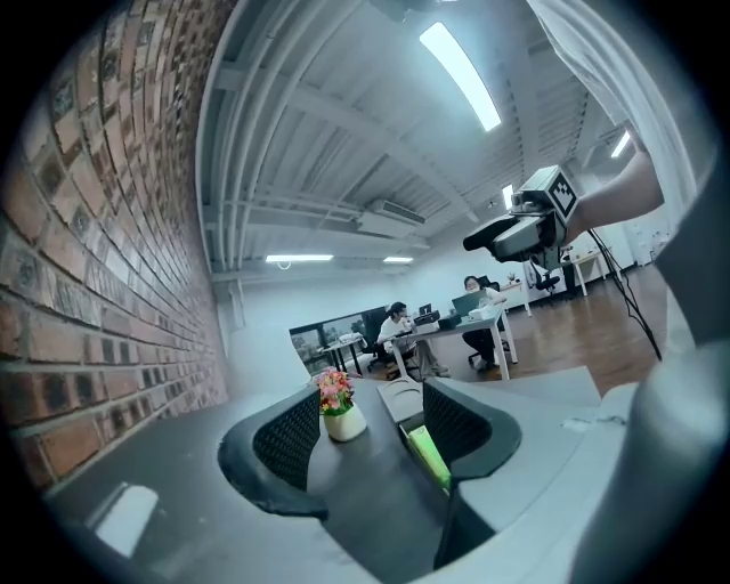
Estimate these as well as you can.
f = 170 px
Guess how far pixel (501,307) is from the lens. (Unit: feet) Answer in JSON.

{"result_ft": 4.7}

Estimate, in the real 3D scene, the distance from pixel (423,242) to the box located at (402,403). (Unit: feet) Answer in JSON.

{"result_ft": 16.2}

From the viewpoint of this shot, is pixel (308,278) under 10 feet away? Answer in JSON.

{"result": false}

